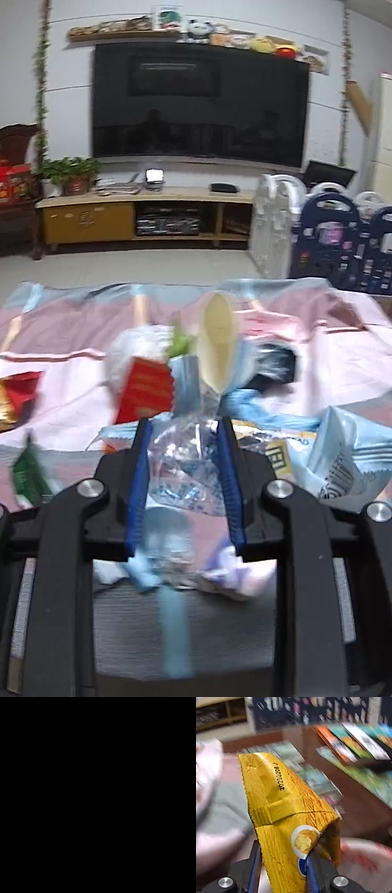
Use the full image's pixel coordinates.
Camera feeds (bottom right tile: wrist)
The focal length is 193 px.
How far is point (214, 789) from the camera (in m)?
0.40
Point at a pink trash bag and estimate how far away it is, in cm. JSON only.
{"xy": [390, 869], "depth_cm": 25.1}
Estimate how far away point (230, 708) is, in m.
2.11
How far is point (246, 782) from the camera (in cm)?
12.3
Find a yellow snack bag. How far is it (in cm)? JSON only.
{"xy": [290, 823], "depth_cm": 11.1}
